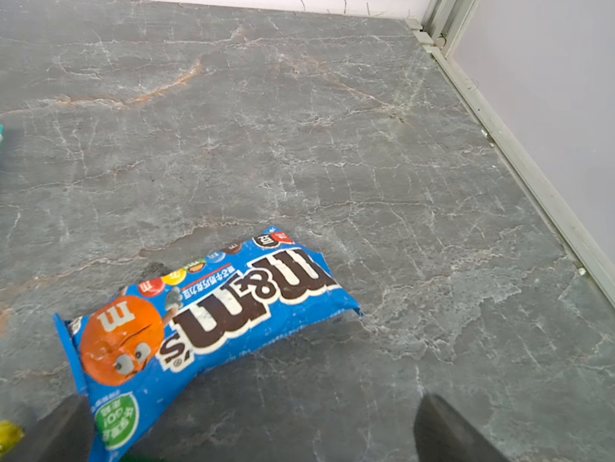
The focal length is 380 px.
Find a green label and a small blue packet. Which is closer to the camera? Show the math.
Green label: at (117, 416), depth ≈ 12.4 cm
Small blue packet: at (184, 322), depth ≈ 14.8 cm
Compare the depths: 12.4 < 14.8
Closer to the camera: green label
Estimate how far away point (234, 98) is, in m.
0.283
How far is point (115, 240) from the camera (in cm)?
19.6
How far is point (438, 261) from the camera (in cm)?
21.1
